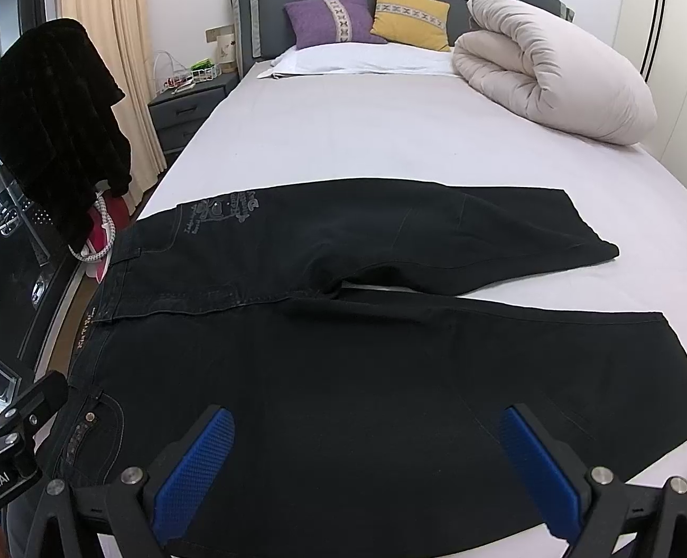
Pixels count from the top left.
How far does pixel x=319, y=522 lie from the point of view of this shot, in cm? ~17.9 centimeters
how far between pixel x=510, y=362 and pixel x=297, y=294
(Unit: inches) ~8.4 inches
